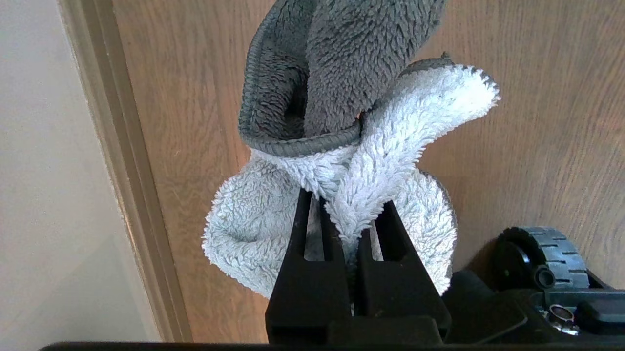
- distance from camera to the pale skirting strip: 44.3cm
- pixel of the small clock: Can't see any small clock
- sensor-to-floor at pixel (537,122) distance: 46.0cm
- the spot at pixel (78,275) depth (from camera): 38.9cm
